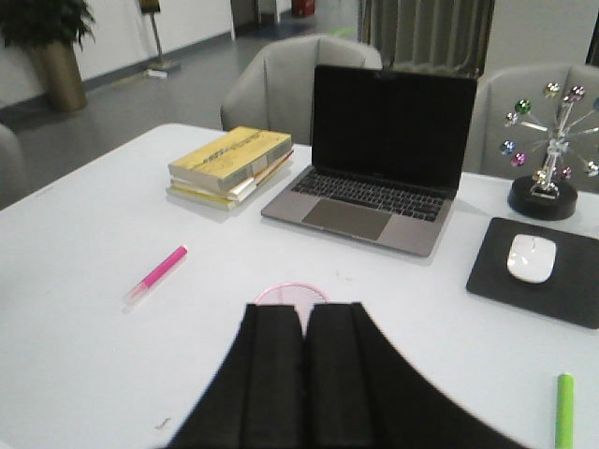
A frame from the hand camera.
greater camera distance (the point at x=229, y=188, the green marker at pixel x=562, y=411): The point at x=229, y=188
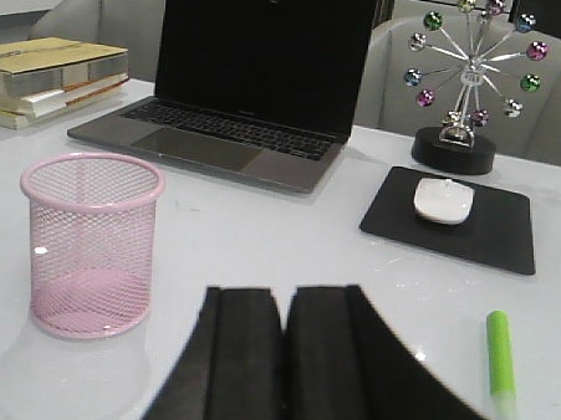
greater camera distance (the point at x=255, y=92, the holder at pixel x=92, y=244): The point at x=255, y=92
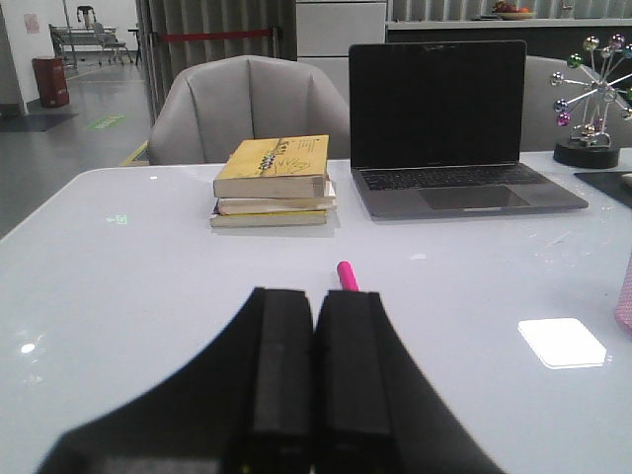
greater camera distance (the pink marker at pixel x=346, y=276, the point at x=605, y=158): The point at x=605, y=158
